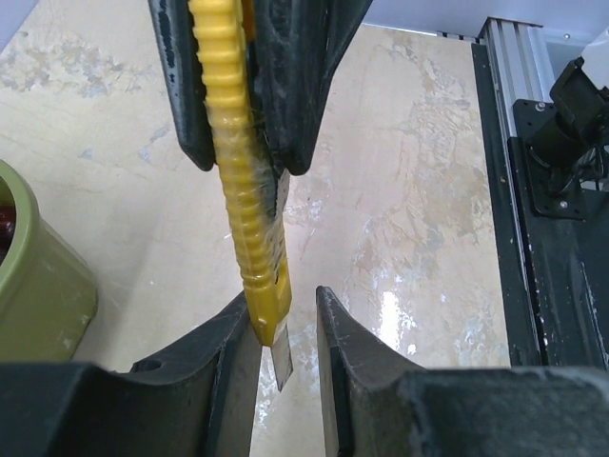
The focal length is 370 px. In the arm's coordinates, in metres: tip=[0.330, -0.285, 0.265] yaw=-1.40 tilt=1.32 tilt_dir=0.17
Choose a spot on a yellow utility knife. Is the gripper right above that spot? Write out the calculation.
Yellow utility knife: pixel (249, 219)
Going straight down, the gripper lands at: (290, 292)
Gap right in the picture ≈ -0.009 m
Gap up in the picture ≈ -0.005 m, after correcting for the viewing angle (in raw pixels, the point is above the landing spot)
Picture right, in the arm's axes = (cos(yaw), sin(yaw)) = (cos(-1.40), sin(-1.40)) = (0.170, -0.985)
Picture up, in the arm's axes = (-sin(yaw), cos(yaw)) = (0.985, 0.170)
Move = gap right × picture right + gap up × picture up = -0.009 × (0.170, -0.985) + (-0.005) × (0.985, 0.170) = (-0.006, 0.008) m
New position = tip + move = (0.330, -0.285) + (-0.006, 0.008) = (0.324, -0.277) m
Distance to move = √((-0.006)² + 0.008²) = 0.010 m
Lined up (within 0.02 m)? 0.010 < 0.02, so yes
